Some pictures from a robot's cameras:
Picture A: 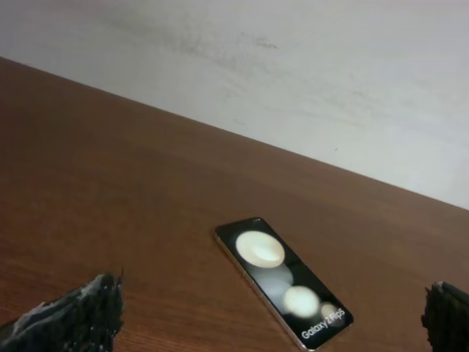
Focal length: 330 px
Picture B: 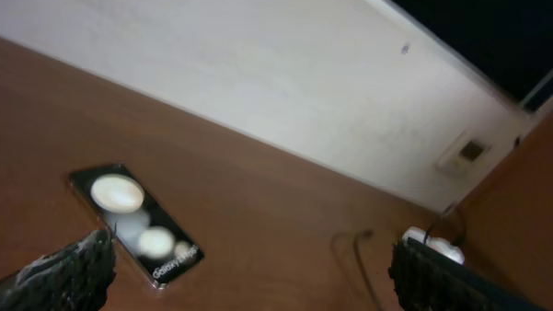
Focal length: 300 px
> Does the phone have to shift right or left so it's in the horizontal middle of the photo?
right
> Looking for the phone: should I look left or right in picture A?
right
